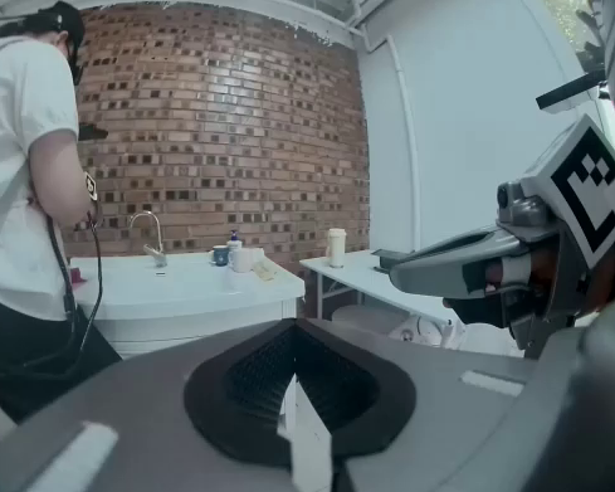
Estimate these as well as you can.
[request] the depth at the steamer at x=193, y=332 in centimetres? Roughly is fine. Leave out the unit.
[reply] Steamer not found.
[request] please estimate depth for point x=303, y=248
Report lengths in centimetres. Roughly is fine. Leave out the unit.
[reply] 118
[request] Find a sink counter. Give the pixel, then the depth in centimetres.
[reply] x=188, y=283, 59 centimeters
